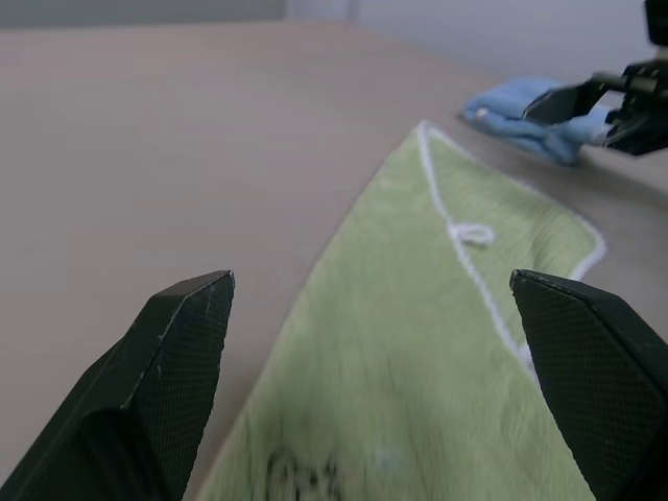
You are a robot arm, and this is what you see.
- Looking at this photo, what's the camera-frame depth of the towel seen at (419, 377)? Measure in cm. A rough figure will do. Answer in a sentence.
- It's roughly 21 cm from the lens.
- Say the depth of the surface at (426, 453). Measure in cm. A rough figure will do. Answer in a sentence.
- The camera is 18 cm from the surface at (426, 453).
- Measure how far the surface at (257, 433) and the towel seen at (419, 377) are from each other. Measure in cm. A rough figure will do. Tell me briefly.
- Just about 9 cm.
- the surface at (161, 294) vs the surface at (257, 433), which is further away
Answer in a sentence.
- The surface at (257, 433) sits farther back.
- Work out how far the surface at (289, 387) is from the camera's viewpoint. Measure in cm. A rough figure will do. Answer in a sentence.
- I'd say 19 cm.
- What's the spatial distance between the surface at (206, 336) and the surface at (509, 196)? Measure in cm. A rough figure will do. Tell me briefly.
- Best guess: 37 cm.
